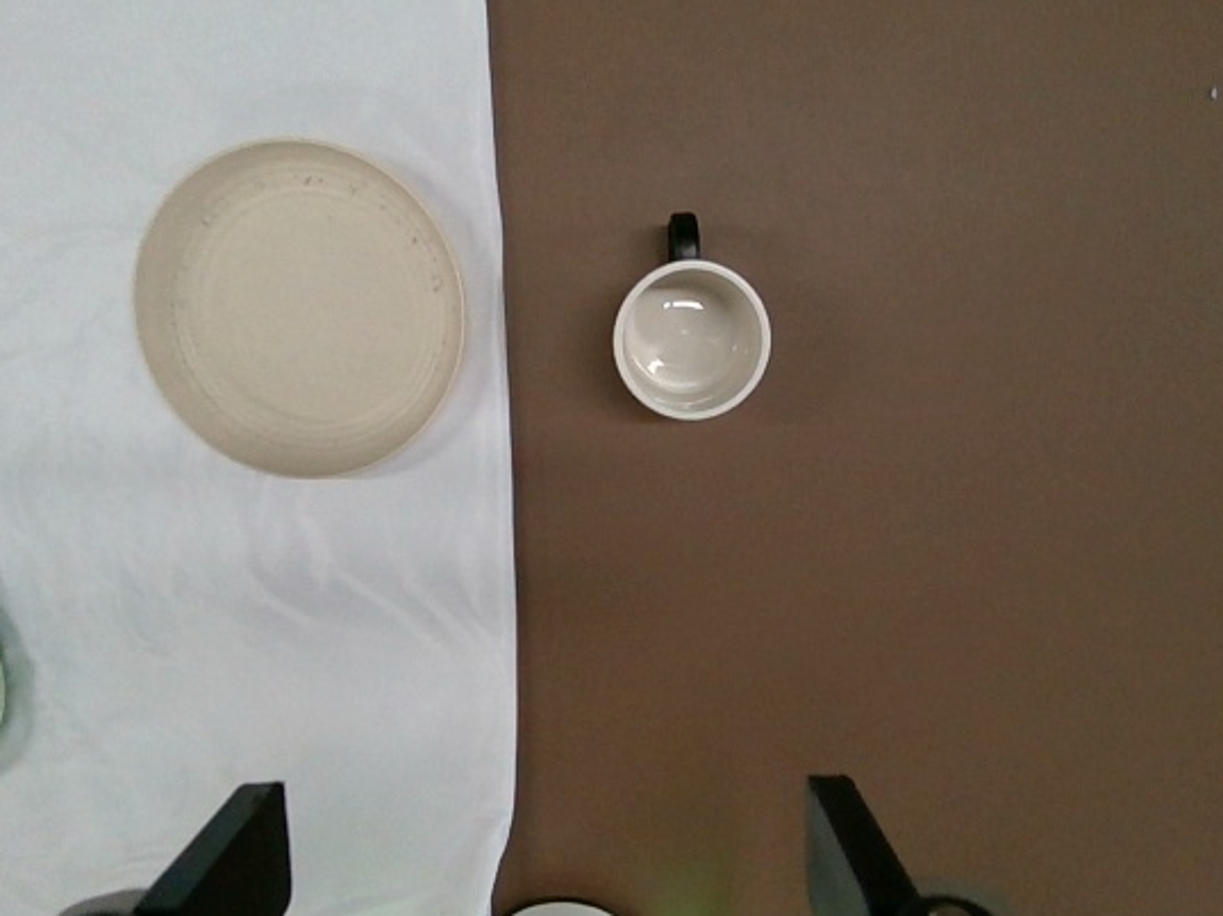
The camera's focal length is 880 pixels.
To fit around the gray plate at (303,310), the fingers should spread 22.9 centimetres.
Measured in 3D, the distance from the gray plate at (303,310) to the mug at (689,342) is 26.9 centimetres.
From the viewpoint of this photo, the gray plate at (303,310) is 61.1 centimetres away.
